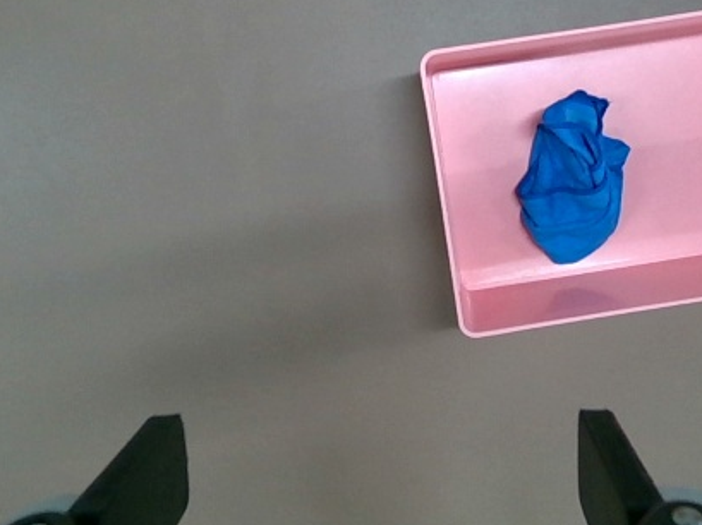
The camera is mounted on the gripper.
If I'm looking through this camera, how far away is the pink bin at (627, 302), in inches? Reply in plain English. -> The pink bin at (627, 302) appears at a camera distance of 22.9 in.
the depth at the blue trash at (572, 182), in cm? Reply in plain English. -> The camera sees the blue trash at (572, 182) at a depth of 61.7 cm.
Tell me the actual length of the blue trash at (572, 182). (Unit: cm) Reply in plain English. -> The overall length of the blue trash at (572, 182) works out to 15.9 cm.
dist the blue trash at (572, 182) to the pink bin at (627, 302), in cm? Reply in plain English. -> Taking depth into account, the blue trash at (572, 182) and the pink bin at (627, 302) are 11.8 cm apart.
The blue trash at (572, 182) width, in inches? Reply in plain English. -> The width of the blue trash at (572, 182) is 3.6 in.
